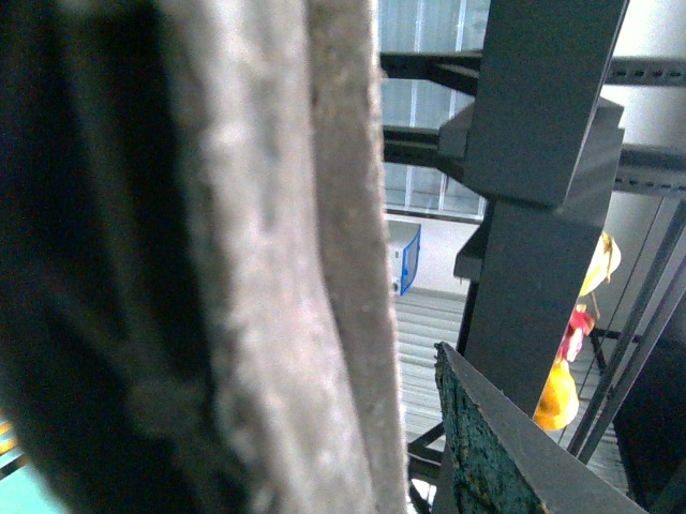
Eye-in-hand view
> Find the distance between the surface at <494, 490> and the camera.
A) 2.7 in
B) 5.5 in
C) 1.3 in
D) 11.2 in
A
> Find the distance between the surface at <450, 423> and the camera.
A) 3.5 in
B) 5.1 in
A
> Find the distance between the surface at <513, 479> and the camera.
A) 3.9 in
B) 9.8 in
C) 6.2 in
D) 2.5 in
D
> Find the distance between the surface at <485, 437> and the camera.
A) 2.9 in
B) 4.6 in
A
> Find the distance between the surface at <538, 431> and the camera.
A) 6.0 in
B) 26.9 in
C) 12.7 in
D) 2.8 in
D
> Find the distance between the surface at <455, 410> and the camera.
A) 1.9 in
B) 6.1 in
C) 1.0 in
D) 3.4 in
D
